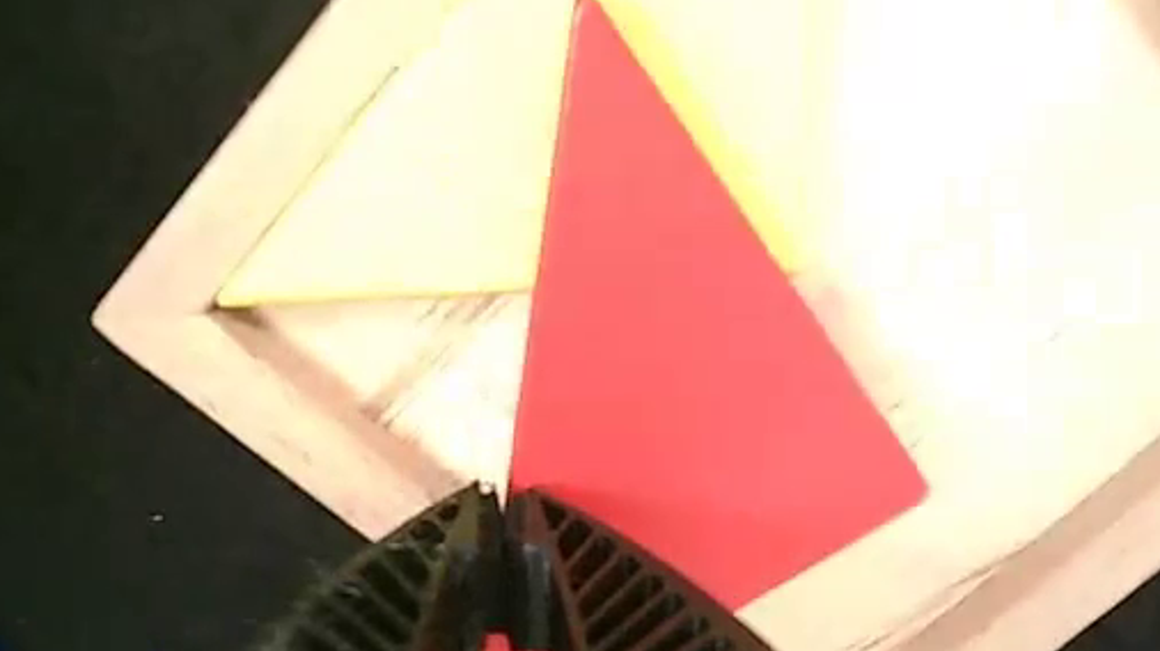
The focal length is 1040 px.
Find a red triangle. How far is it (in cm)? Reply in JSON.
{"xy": [679, 354], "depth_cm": 12.7}
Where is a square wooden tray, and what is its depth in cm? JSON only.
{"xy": [246, 386], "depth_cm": 13.2}
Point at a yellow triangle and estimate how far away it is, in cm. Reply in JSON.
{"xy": [452, 191], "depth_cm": 12.5}
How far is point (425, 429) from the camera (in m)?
0.135
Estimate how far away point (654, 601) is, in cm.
10.4
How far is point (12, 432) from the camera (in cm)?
13.5
